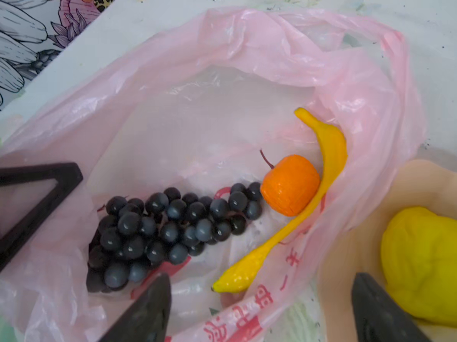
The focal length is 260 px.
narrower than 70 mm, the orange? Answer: Yes.
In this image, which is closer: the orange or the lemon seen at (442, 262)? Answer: The lemon.
